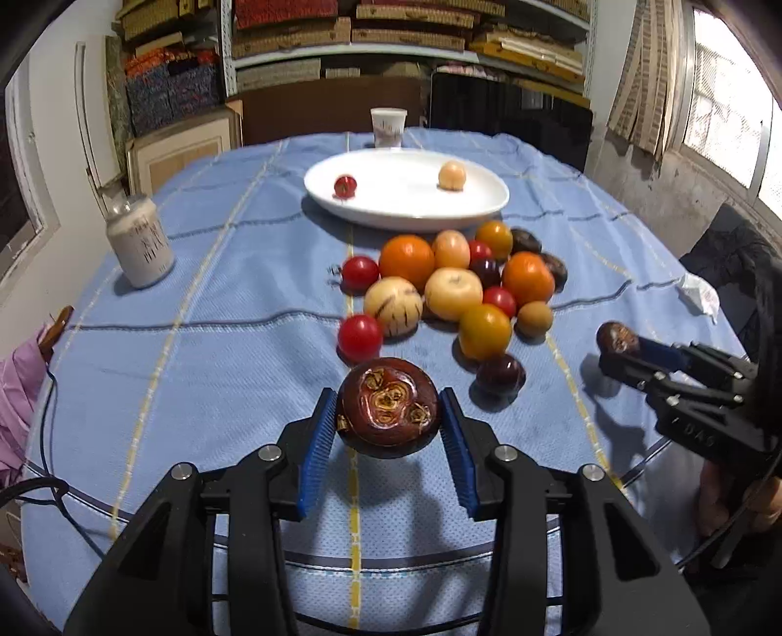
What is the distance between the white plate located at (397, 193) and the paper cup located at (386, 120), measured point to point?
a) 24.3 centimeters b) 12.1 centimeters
a) 24.3 centimeters
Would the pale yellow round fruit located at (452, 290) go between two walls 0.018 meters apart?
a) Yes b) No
b) No
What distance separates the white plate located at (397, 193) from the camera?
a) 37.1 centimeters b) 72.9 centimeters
a) 37.1 centimeters
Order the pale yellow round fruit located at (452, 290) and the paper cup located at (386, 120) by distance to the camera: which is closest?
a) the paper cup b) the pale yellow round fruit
b) the pale yellow round fruit
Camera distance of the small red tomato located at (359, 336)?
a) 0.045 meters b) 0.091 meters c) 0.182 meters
c) 0.182 meters
